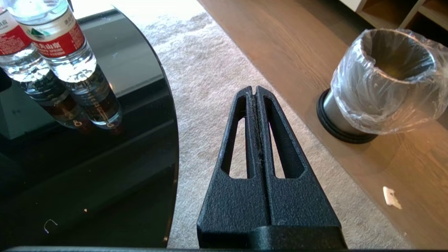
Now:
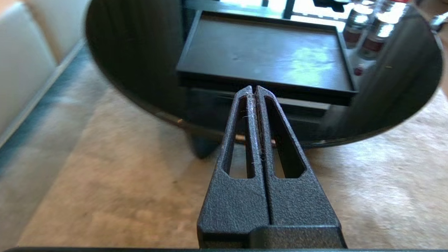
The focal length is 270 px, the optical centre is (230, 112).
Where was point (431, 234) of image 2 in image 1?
out of view
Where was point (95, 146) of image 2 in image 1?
hidden
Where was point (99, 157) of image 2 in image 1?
hidden
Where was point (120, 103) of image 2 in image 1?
hidden
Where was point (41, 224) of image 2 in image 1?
out of view
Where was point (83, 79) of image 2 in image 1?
hidden
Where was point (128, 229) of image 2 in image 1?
out of view
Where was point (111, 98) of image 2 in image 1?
hidden
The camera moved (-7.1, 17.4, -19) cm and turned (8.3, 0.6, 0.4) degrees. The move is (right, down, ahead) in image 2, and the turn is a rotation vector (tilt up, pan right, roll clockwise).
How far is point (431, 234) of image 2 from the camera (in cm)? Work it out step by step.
Match in image 1: out of view, so can't triangulate
Depth by eye ≈ 79.4 cm
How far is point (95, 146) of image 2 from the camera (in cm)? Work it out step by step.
Match in image 1: hidden, so can't triangulate
Depth by eye ≈ 93.1 cm
